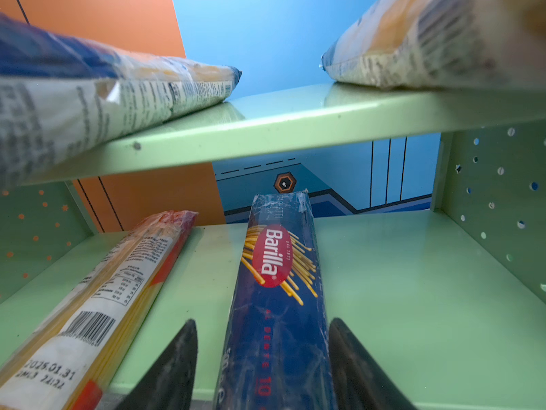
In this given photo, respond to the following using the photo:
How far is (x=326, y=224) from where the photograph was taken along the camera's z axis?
292 mm

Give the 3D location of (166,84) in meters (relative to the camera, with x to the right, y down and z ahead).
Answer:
(-0.054, -0.057, 0.112)

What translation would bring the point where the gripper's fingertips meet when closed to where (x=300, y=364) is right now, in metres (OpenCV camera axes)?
(0.018, 0.023, 0.018)

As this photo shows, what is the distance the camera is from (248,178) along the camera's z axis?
454 millimetres

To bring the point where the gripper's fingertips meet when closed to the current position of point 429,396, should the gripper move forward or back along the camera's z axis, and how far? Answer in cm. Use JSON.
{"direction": "forward", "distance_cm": 3.9}

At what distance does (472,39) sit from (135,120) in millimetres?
106

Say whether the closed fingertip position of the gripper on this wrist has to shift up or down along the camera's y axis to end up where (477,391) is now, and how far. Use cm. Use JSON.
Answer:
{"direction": "down", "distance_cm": 4.7}

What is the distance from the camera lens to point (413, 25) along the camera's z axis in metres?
0.063

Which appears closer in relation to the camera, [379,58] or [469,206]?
[379,58]

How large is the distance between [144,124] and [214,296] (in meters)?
0.163

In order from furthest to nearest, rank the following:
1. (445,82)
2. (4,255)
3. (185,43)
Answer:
(185,43), (4,255), (445,82)

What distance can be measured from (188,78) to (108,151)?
0.079 m

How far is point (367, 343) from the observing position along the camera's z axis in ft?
0.535

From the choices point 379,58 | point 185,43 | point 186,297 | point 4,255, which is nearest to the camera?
point 379,58

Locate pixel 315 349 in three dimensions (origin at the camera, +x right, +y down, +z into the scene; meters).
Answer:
(0.022, 0.070, 0.122)

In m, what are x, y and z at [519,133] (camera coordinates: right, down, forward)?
(0.184, -0.050, 0.179)

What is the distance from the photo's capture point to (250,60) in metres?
0.375

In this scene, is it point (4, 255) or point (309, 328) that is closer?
point (309, 328)

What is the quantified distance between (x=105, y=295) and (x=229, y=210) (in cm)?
30.0

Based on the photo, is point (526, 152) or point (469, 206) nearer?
point (526, 152)

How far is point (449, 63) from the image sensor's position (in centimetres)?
5.4

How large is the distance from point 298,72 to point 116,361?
0.427 m

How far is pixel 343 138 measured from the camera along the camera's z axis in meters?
0.073

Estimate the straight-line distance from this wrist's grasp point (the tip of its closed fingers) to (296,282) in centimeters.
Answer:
6.9

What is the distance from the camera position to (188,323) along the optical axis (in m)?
0.088

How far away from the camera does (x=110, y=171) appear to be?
0.280 ft

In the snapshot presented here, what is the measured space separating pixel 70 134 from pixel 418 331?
0.216 meters
